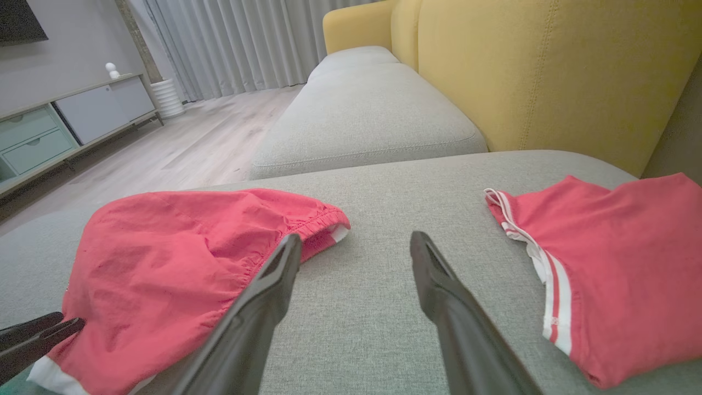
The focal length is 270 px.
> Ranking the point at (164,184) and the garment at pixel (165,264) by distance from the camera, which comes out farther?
point at (164,184)
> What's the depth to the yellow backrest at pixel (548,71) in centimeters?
44.9
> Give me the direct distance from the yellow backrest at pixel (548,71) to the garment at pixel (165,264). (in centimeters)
61.7
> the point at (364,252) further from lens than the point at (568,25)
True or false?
false
